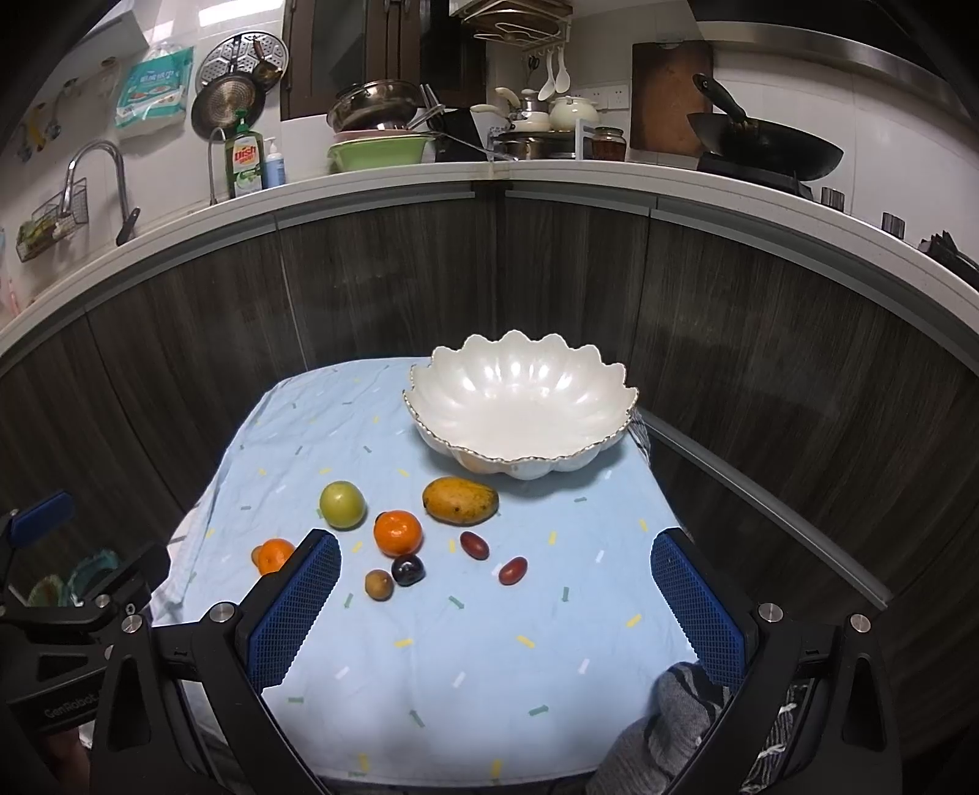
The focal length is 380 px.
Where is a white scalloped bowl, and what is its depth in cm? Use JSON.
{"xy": [521, 406], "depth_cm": 52.6}
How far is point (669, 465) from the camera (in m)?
0.590
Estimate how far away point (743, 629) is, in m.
0.057
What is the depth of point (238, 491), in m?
0.386
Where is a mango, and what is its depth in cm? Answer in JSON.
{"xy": [453, 501], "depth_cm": 35.8}
